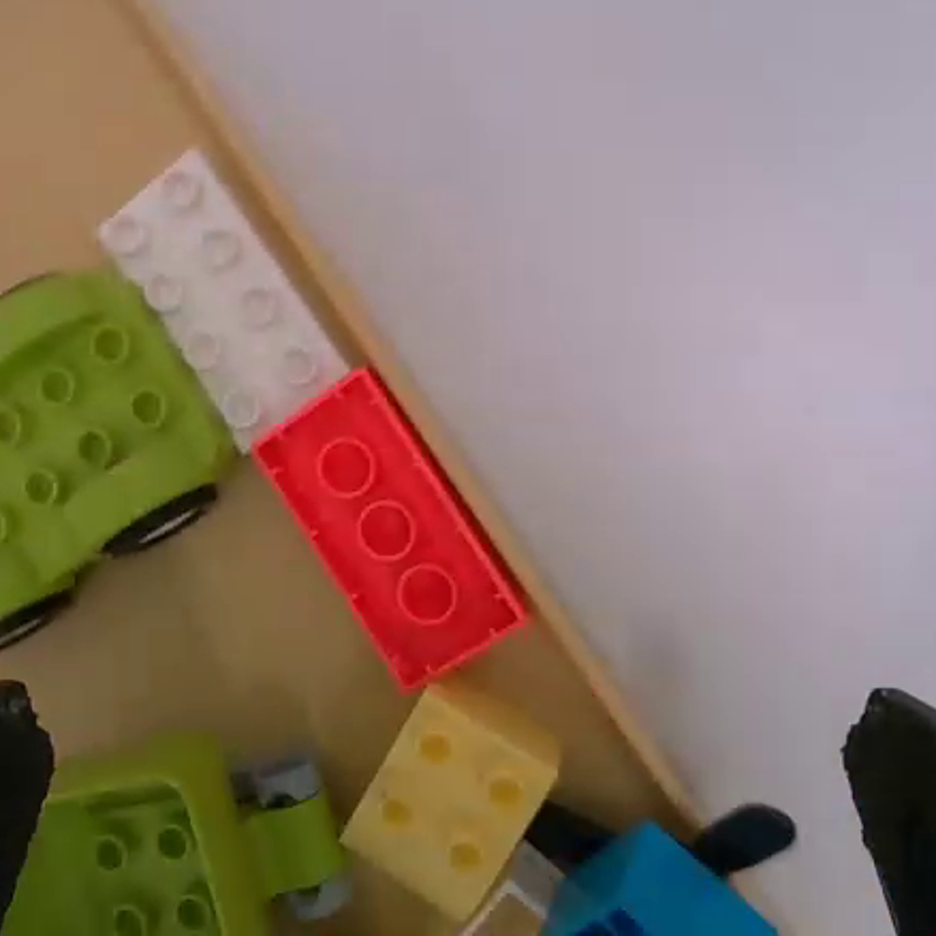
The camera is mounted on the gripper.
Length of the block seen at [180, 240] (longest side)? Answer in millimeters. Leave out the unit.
63
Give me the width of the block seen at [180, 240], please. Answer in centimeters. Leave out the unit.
3.0
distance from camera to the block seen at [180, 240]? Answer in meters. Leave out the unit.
0.191
